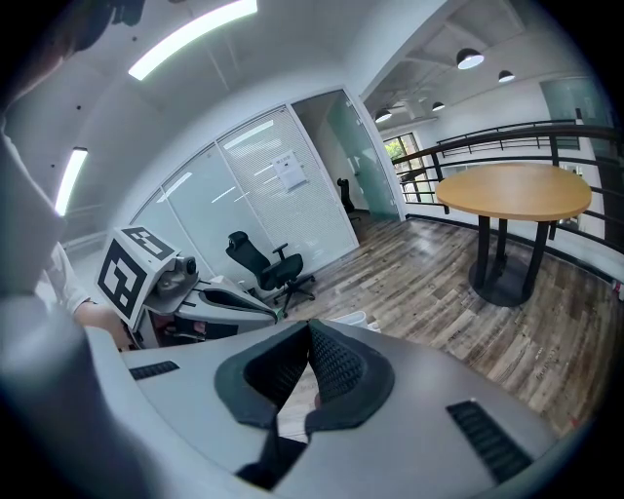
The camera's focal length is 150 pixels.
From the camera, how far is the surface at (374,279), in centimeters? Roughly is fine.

approx. 145 cm

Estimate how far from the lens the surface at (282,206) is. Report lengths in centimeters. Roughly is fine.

approx. 193 cm

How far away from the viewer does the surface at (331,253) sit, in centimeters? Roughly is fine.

approx. 219 cm

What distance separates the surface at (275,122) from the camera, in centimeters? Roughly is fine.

approx. 162 cm

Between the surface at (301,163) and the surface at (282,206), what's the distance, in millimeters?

approx. 636 mm

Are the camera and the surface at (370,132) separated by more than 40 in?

yes

